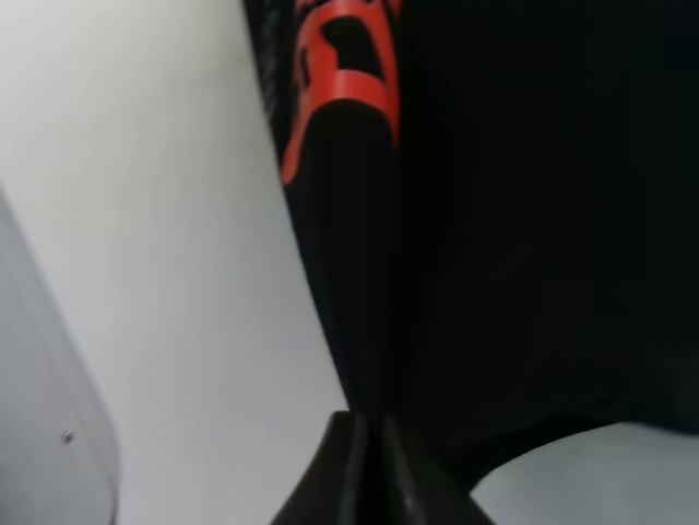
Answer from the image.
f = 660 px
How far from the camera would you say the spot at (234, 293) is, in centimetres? 29.6 cm
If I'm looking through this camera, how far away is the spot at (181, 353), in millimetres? 300 mm
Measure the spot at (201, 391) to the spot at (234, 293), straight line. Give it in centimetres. 4.7 cm
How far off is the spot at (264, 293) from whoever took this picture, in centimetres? 29.4 cm
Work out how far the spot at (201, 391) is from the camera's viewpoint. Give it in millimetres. 298 mm
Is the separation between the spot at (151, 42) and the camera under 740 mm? yes
